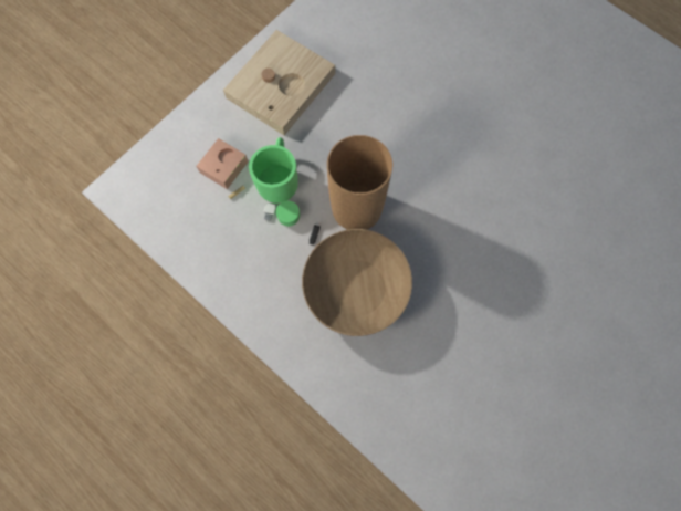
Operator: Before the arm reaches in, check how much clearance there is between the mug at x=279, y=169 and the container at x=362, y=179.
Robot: 0.06m
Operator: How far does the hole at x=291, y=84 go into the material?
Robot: 0.01m
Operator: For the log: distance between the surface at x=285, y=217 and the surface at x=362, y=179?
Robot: 0.15m
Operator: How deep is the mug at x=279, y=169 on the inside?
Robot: 0.06m
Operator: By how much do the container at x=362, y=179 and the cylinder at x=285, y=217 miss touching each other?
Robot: 0.06m
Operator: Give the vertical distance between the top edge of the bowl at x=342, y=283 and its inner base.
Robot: 0.05m
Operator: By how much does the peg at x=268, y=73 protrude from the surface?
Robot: 0.01m
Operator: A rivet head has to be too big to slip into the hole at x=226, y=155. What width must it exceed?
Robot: 0.03m
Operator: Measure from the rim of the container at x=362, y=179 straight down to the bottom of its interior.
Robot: 0.16m
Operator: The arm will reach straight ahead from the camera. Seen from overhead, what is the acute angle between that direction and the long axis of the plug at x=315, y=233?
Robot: 18°
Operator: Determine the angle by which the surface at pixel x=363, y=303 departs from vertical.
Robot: 90°
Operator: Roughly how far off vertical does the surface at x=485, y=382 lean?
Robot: 90°
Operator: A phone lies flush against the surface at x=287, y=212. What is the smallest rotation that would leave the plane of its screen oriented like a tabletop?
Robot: 0°
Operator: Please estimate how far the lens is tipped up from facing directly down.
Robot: 17°
